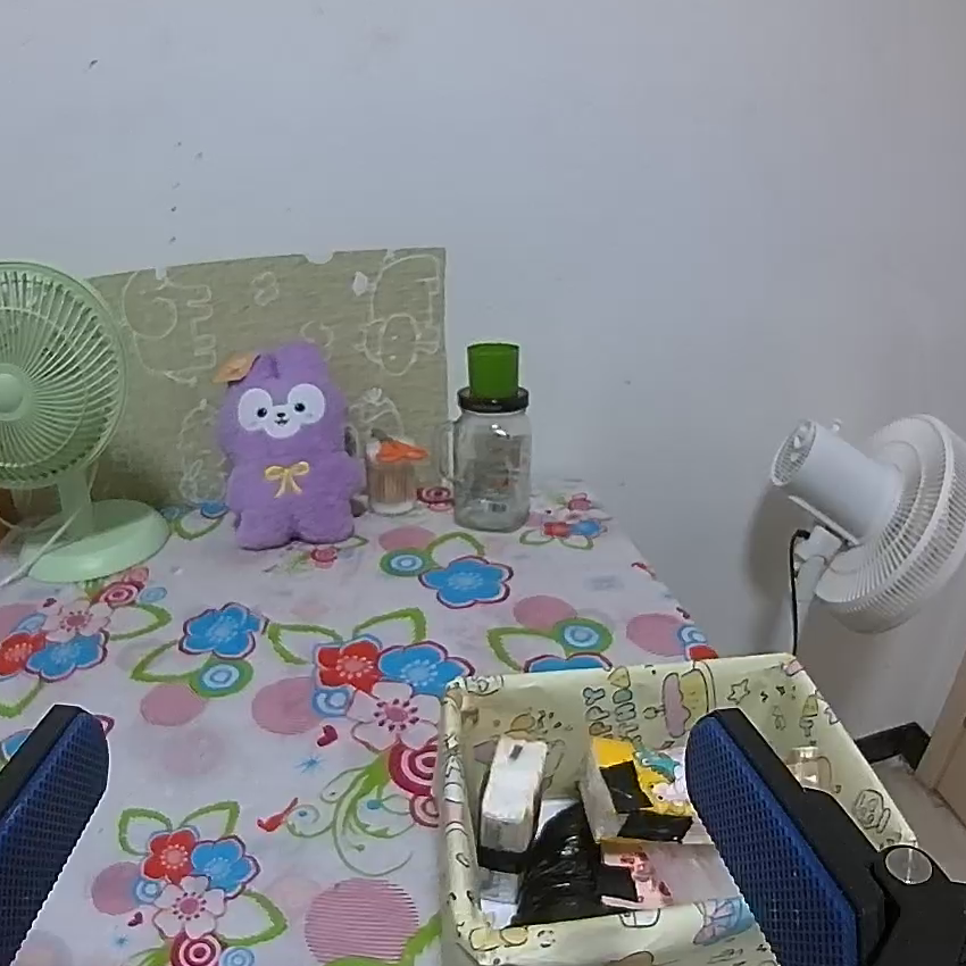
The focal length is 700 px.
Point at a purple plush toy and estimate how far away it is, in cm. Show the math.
Location: (283, 419)
Edges: (224, 453), (344, 439)
Size in the image = sqrt((344 - 224)^2 + (453 - 439)^2) = 121 px
Real size ≈ 12.6 cm
Depth = focal length * real size / size in the image = 700 * 12.6 / 121 = 72.9 cm
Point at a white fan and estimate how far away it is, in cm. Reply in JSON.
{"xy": [896, 507], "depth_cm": 68.2}
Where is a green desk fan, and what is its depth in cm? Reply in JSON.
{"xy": [17, 384], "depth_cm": 53.4}
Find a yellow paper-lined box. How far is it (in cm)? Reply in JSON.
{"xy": [636, 964], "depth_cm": 20.2}
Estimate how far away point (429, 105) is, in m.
0.677
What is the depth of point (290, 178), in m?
0.699
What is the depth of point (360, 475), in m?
0.738
